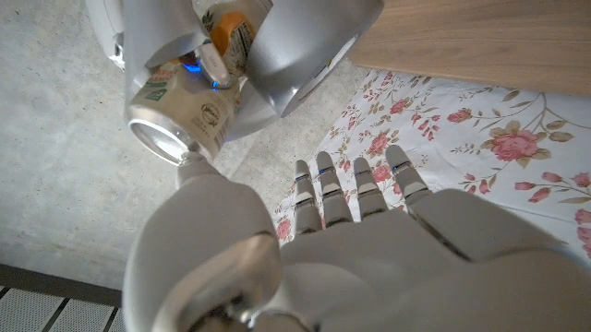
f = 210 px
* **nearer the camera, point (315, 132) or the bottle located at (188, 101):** The bottle located at (188, 101).
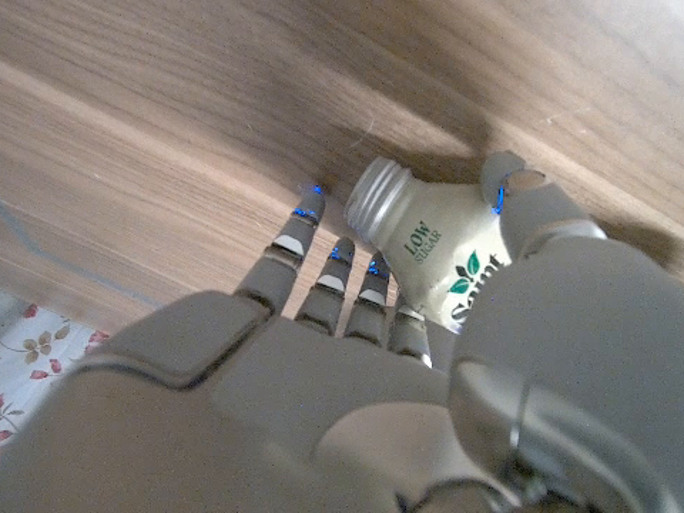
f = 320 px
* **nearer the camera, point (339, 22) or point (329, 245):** Point (339, 22).
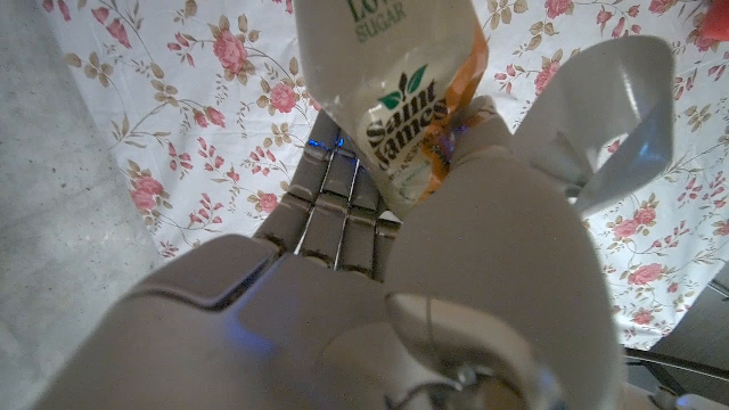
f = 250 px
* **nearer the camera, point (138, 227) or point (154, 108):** Point (154, 108).
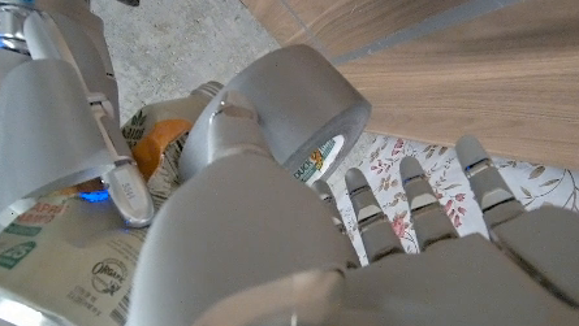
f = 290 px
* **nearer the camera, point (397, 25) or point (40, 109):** Point (40, 109).
